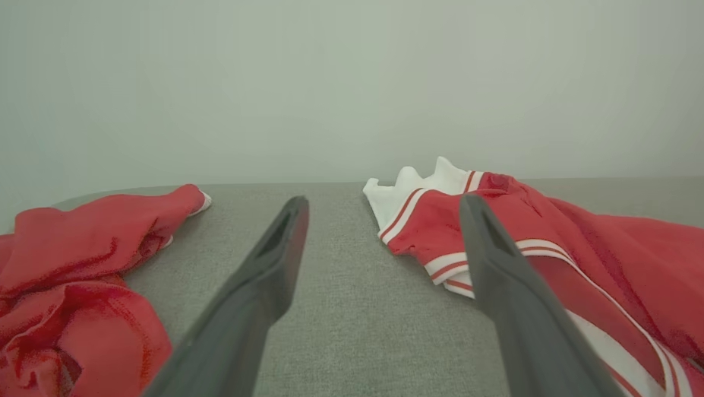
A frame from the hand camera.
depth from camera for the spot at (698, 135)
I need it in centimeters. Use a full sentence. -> The spot at (698, 135) lies at roughly 62.8 centimeters from the camera.
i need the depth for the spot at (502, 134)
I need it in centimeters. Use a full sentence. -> Seen from the camera, the spot at (502, 134) lies at a depth of 60.7 centimeters.
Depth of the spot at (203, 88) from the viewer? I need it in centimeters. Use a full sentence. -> From where the picture was taken, the spot at (203, 88) is about 54.7 centimeters away.
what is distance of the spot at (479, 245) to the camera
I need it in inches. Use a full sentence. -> Along the camera's viewing axis, the spot at (479, 245) is 3.6 inches out.
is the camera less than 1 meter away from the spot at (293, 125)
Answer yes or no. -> yes
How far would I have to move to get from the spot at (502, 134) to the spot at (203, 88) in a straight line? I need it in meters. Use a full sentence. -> The spot at (502, 134) and the spot at (203, 88) are 0.477 meters apart.
